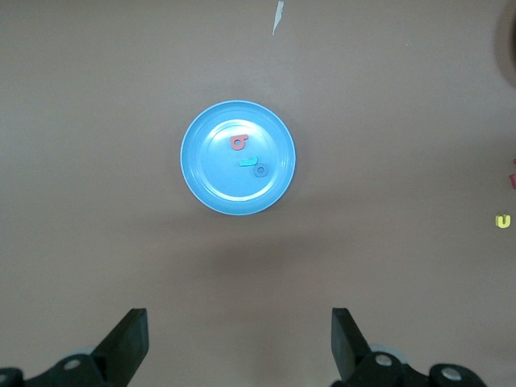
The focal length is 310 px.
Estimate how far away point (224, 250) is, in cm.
58.8
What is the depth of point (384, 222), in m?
0.589
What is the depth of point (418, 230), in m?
0.594
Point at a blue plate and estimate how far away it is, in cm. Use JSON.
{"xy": [211, 182], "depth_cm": 55.9}
